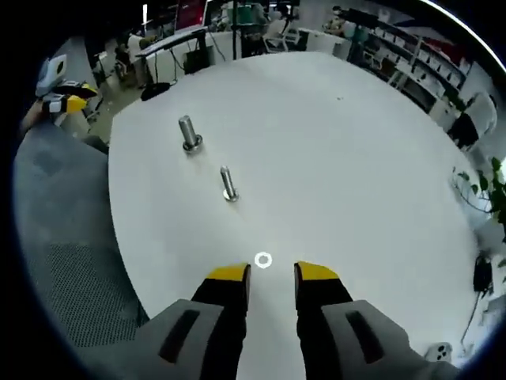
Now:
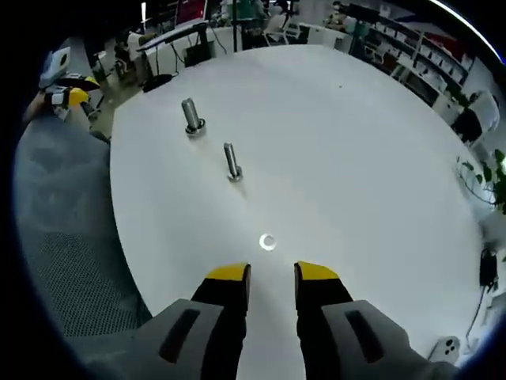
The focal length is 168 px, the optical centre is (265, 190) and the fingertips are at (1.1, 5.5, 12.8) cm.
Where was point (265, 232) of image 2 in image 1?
[261, 251]
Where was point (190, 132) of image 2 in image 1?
[188, 149]
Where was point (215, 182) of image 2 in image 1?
[212, 201]
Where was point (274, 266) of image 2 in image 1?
[271, 276]
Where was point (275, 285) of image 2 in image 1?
[272, 294]
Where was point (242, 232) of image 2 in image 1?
[239, 250]
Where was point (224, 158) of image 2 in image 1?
[220, 180]
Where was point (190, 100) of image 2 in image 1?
[187, 117]
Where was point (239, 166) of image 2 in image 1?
[236, 188]
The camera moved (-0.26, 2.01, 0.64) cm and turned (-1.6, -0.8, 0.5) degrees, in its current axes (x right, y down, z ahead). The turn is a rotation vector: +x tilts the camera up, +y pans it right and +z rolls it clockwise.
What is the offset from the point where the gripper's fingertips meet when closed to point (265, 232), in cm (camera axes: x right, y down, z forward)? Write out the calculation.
Same point in image 1: (261, 251)
Lens distortion: too large to triangulate
Depth by eye ~ 18.2 cm
Right of the camera ~ 0.1 cm
Down from the camera ~ 4.7 cm
Offset = (right, down, depth) - fingertips = (0.1, 4.7, 18.2) - (1.1, 5.5, 12.8) = (-1.0, -0.8, 5.4) cm
Between the fingers? no
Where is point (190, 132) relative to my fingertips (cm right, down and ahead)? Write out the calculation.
Same point in image 1: (188, 149)
Lens distortion: too large to triangulate
Depth by eye ~ 24.2 cm
Right of the camera ~ -12.1 cm
Down from the camera ~ -9.4 cm
Offset = (right, down, depth) - fingertips = (-12.1, -9.4, 24.2) - (1.1, 5.5, 12.8) = (-13.2, -14.9, 11.4) cm
Between the fingers? no
